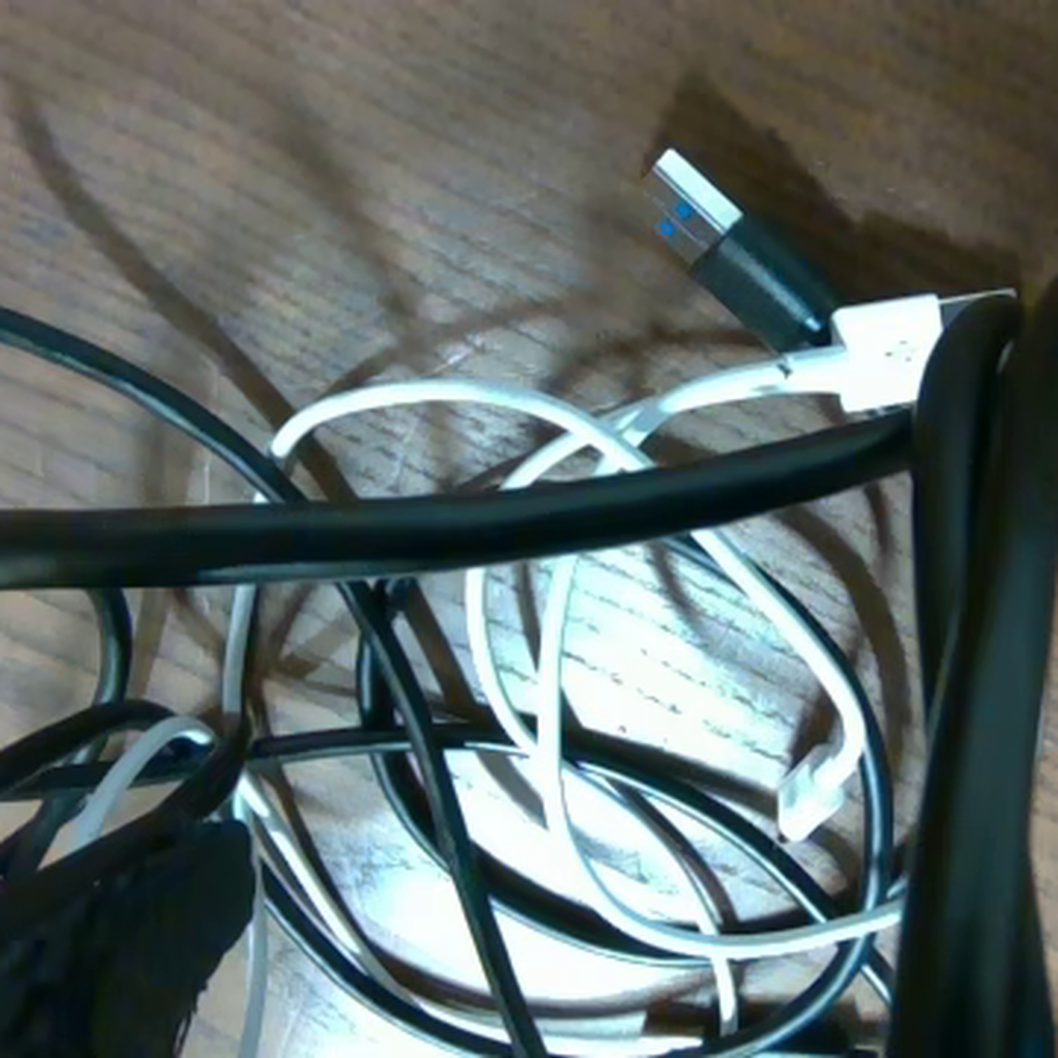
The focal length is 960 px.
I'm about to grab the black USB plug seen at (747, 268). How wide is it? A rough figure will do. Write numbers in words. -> Eleven millimetres.
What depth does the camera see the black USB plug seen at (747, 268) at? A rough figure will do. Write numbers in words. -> One hundred twenty-six millimetres.
